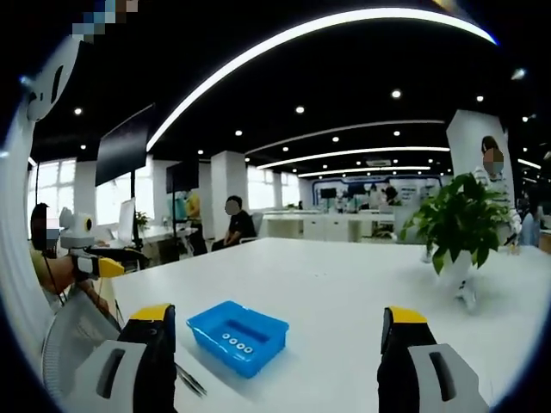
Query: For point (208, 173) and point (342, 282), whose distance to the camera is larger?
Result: point (208, 173)
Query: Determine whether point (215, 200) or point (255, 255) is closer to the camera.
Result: point (255, 255)
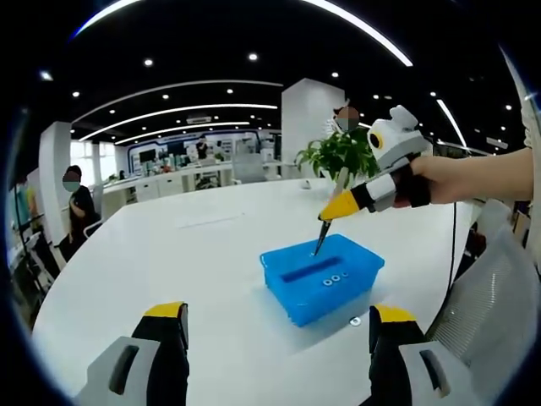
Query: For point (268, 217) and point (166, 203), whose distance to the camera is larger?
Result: point (166, 203)
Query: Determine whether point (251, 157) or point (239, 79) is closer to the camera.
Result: point (251, 157)
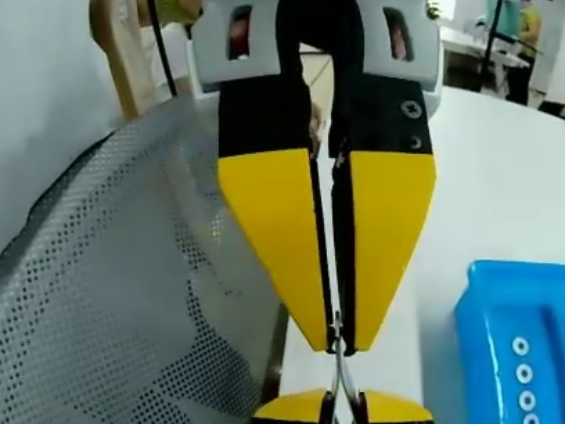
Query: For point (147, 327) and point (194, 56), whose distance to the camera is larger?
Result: point (147, 327)
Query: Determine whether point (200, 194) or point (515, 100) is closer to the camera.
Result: point (200, 194)
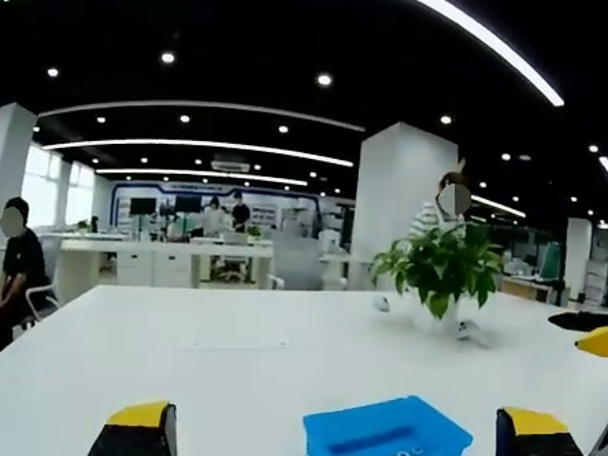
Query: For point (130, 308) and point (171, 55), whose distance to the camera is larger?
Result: point (171, 55)
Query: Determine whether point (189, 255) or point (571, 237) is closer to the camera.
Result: point (189, 255)
